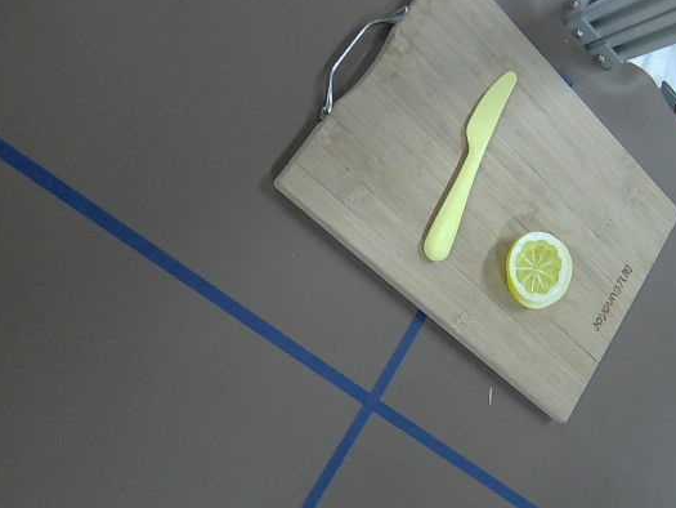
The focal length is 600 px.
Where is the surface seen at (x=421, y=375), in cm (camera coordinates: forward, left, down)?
(48.5, -6.8, 9.9)

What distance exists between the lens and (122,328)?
1.324 feet

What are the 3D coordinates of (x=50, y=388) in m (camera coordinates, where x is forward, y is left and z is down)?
(0.389, 0.181, 0.085)

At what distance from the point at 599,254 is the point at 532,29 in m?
0.210

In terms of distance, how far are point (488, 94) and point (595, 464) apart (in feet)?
1.157

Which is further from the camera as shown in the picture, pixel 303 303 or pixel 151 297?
pixel 303 303

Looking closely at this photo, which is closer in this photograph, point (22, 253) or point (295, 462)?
point (22, 253)

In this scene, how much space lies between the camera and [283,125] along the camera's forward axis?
44.1 centimetres

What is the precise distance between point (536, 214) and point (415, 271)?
0.417 ft

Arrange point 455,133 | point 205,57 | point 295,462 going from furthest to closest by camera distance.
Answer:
point 455,133 → point 295,462 → point 205,57

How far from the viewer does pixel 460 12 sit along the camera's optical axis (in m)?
0.478

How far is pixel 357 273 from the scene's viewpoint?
46.3cm

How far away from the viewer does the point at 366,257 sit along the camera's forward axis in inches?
17.81

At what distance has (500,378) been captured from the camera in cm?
51.3

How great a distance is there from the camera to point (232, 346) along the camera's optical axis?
1.409 ft

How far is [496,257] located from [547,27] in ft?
0.703

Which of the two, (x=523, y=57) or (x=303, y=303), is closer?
(x=303, y=303)

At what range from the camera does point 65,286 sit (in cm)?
39.1

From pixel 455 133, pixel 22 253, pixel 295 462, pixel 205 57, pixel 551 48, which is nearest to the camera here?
pixel 22 253

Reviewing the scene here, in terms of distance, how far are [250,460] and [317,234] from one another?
0.170 m

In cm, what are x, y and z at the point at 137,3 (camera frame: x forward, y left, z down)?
(40.3, 13.4, -16.7)

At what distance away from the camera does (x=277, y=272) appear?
17.33 inches

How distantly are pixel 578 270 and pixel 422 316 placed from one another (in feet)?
0.509
